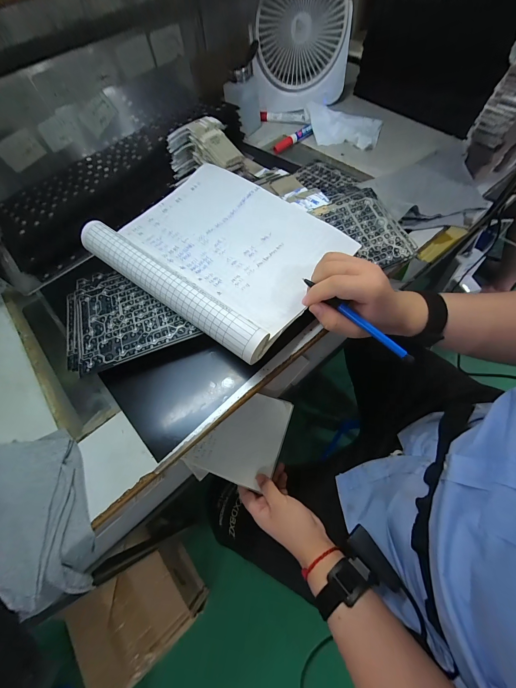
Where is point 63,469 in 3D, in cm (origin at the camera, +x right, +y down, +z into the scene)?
(-20.1, 13.0, 27.2)

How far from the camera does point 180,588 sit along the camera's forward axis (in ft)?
2.475

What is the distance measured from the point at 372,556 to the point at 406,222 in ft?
1.546

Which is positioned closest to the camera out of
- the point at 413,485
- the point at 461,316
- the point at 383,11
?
the point at 461,316

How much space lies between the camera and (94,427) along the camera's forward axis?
30.1 cm

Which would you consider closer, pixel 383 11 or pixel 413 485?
pixel 413 485

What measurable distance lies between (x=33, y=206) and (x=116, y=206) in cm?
12.0

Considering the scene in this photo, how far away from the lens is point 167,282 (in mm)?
297

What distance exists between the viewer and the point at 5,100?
1.243ft

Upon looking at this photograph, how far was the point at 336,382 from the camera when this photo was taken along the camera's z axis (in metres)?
1.131

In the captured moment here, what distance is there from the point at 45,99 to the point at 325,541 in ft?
2.532

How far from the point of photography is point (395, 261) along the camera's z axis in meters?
0.338

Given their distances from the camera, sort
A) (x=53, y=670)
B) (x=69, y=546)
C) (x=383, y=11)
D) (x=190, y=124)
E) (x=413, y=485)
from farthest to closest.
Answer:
(x=53, y=670)
(x=383, y=11)
(x=190, y=124)
(x=413, y=485)
(x=69, y=546)

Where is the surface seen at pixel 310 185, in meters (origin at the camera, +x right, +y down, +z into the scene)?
(0.094, -0.285, 0.471)

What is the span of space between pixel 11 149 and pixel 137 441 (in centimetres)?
50.6

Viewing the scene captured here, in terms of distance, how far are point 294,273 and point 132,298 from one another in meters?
0.212

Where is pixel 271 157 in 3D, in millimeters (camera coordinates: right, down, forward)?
(26, -373, 524)

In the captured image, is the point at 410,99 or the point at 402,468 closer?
the point at 402,468

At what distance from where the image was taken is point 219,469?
424 millimetres

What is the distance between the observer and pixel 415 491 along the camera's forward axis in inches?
13.38

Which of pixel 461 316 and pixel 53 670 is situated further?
pixel 53 670

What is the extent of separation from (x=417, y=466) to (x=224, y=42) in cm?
90.5

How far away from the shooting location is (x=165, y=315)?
0.325 meters
